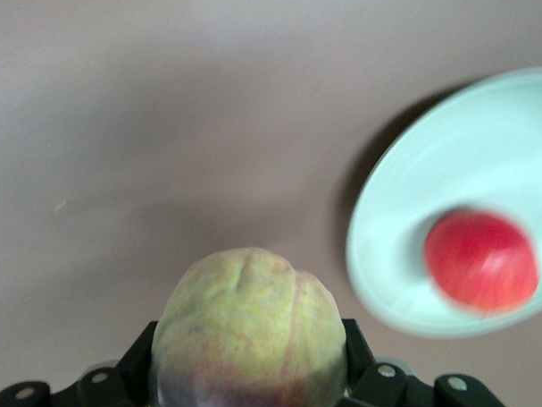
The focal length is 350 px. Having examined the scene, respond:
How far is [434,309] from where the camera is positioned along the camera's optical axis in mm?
320

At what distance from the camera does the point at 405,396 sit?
0.323 ft

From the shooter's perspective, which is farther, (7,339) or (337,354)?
(7,339)

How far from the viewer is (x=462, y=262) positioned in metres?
0.242

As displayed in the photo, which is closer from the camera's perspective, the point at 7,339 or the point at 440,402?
the point at 440,402

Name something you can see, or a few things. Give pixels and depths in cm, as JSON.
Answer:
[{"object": "pomegranate", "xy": [481, 261], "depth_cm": 23.7}]

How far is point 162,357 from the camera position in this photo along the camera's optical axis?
0.378 feet

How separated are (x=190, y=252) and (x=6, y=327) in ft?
0.618

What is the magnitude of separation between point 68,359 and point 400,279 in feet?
1.064

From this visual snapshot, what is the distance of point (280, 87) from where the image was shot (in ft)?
0.768

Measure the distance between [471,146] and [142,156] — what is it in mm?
242

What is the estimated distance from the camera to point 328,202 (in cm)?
27.5

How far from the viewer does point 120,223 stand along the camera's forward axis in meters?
0.273

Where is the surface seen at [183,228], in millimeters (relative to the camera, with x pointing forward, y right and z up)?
(278, -70, -20)

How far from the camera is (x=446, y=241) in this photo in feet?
0.844

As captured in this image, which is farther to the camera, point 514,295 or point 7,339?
point 7,339

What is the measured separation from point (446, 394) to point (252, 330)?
0.059 meters

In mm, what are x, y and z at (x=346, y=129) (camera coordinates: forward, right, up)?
(249, 54, 54)
